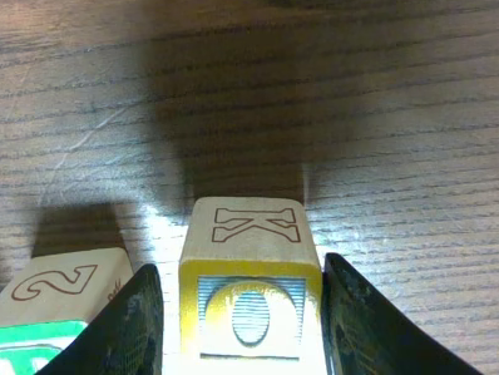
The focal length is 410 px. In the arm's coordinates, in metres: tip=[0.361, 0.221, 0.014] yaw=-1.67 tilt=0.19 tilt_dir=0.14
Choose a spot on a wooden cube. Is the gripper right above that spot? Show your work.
Wooden cube: pixel (58, 292)
Where the gripper would land: (230, 296)
Gap right in the image: about -0.043 m
Gap up in the image: about -0.002 m
Image right, in the arm's axes = (cos(yaw), sin(yaw)) = (cos(-1.67), sin(-1.67)) = (-0.099, -0.995)
Image up, in the arm's axes = (-sin(yaw), cos(yaw)) = (0.995, -0.099)
Move = gap right * image right + gap up * image up = -0.043 * (-0.099, -0.995) + (-0.002) * (0.995, -0.099) = (0.002, 0.043) m
Target = tip + move = (0.361, 0.221) + (0.002, 0.043) = (0.363, 0.264) m
Length of the move = sqrt(0.002^2 + 0.043^2) = 0.043 m
Lined up (within 0.02 m)? 0.043 >= 0.02, so no
